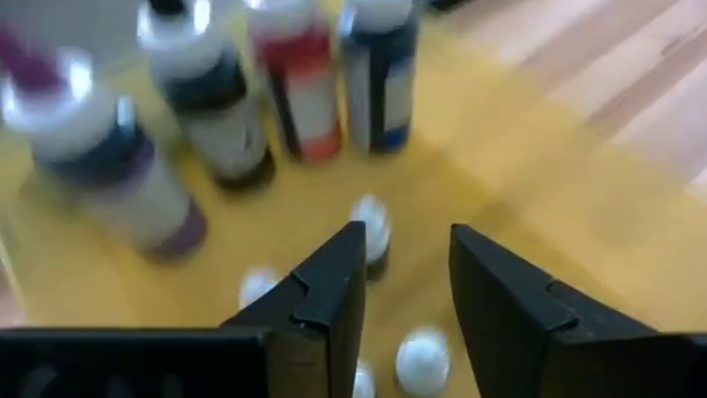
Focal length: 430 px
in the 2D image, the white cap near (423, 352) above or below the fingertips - below
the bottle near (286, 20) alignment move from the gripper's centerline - left: 4.4 cm and up: 5.4 cm
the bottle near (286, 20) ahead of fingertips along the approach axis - 7.3 cm
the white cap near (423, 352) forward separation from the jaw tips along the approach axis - 1.1 cm
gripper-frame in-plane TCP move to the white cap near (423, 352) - right: 0.5 cm and down: 4.5 cm
